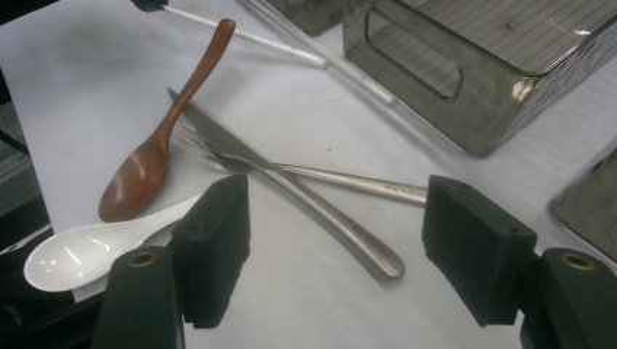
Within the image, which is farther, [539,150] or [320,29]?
[320,29]

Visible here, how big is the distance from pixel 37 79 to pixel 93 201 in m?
0.181

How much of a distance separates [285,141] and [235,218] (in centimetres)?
16.6

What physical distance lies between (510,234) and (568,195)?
158 millimetres

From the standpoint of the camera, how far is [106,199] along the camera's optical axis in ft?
0.717

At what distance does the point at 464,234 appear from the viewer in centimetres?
8.0

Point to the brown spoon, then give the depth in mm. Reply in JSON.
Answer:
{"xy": [156, 146], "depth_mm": 231}

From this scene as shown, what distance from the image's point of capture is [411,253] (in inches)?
7.49

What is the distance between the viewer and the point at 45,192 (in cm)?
24.7

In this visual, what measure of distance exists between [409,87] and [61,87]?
32.6cm

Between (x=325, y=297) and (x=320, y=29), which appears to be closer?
(x=325, y=297)

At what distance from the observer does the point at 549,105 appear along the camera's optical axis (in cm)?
21.9

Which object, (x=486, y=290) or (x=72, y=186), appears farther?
(x=72, y=186)

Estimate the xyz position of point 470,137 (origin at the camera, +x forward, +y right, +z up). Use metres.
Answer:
(0.206, 0.106, 0.024)

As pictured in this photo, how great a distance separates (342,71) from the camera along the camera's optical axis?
0.894 ft

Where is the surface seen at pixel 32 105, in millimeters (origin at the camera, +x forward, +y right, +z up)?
(300, -263, 66)

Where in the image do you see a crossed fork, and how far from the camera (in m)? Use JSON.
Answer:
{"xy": [342, 179], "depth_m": 0.216}

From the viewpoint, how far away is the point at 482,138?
0.655ft

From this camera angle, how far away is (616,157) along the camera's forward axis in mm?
147
